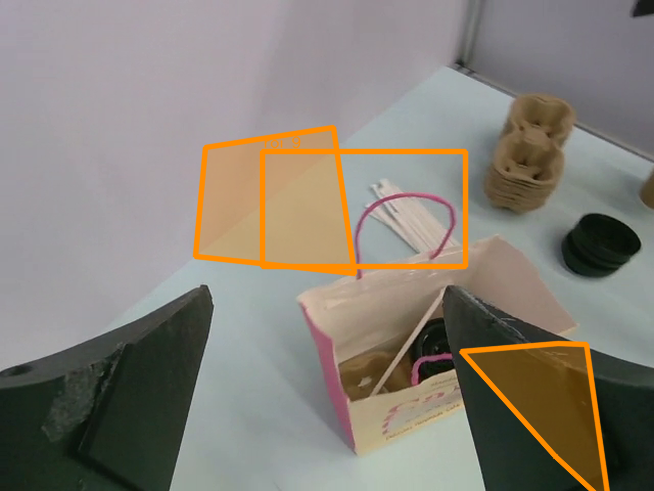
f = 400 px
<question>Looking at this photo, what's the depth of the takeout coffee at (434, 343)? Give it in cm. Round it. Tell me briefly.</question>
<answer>That's 50cm.</answer>
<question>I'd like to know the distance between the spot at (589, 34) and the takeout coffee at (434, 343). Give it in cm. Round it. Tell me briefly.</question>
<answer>Around 70cm.</answer>
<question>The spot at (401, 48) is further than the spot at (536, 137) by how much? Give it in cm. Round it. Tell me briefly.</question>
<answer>Close to 13cm.</answer>
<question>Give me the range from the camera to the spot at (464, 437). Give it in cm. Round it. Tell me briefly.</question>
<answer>It's roughly 54cm from the lens.</answer>
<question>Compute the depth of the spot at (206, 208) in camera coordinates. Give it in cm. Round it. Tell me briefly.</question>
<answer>67cm from the camera.</answer>
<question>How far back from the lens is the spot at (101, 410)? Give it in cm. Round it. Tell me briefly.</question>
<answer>8cm or so.</answer>
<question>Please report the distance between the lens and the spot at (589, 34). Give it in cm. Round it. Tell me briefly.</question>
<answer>Roughly 76cm.</answer>
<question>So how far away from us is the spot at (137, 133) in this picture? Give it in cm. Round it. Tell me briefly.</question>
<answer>Close to 51cm.</answer>
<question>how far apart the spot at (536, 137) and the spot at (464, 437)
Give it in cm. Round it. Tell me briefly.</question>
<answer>It's about 50cm.</answer>
